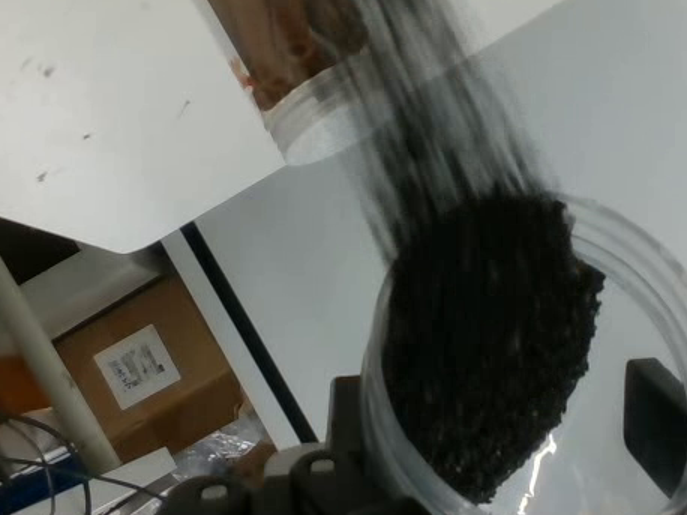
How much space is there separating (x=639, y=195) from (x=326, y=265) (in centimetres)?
40.0

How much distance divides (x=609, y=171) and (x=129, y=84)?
2.276 ft

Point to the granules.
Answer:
(489,340)

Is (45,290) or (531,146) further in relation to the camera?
(45,290)

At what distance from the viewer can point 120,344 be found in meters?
1.404

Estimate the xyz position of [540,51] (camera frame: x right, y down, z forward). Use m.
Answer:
(0.234, -0.244, 1.090)

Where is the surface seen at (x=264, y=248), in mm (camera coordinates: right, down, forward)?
(-105, -12, 1213)

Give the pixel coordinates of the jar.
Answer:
(659, 311)

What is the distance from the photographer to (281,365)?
120.9 centimetres

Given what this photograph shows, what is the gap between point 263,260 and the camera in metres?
1.212

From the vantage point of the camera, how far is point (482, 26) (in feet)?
2.617

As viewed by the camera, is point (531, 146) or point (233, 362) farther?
point (233, 362)

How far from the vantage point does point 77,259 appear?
4.127 ft

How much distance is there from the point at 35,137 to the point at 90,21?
109 millimetres

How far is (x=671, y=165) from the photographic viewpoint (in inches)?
41.55

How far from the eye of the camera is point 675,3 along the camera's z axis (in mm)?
1050

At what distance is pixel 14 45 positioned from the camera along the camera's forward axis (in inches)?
17.17

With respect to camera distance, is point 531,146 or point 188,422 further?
point 188,422

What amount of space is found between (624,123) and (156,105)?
66.2 cm
